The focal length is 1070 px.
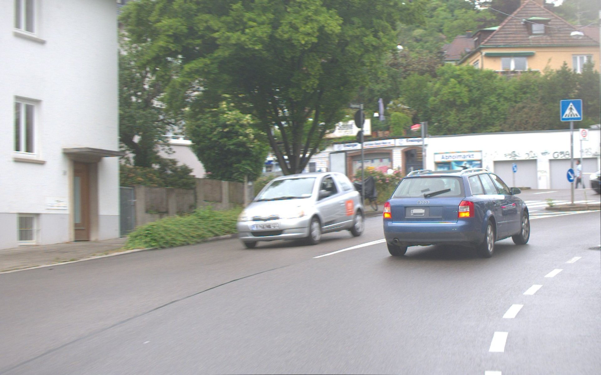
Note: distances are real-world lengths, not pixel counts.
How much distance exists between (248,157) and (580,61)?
142 ft

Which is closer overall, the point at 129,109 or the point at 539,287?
the point at 539,287

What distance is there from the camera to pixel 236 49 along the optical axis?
29159 millimetres

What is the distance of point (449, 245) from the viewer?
16.9 metres

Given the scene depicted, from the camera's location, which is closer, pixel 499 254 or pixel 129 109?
pixel 499 254

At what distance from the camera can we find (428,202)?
659 inches

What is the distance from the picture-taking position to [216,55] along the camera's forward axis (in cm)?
2922

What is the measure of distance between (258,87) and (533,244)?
46.4 feet

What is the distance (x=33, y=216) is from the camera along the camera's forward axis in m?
26.2

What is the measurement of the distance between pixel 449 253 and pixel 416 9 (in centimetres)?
1726

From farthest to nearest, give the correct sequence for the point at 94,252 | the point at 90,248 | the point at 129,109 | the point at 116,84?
the point at 129,109, the point at 116,84, the point at 90,248, the point at 94,252

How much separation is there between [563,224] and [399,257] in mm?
8727

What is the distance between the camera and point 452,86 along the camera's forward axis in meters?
66.1

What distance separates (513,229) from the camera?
1825 centimetres

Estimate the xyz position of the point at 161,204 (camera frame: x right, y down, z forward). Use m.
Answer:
(-4.21, 0.63, 32.92)

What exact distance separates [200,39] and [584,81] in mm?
40006

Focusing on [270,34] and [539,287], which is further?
[270,34]

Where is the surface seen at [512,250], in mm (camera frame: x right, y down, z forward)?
(3721, 1162, 18645)

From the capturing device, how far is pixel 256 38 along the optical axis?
92.3 feet

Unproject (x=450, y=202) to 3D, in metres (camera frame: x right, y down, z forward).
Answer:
(2.35, 0.30, 16.53)

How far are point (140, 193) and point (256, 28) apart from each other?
6253 millimetres

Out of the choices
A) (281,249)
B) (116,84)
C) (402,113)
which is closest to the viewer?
(281,249)

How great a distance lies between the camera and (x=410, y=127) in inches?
2436
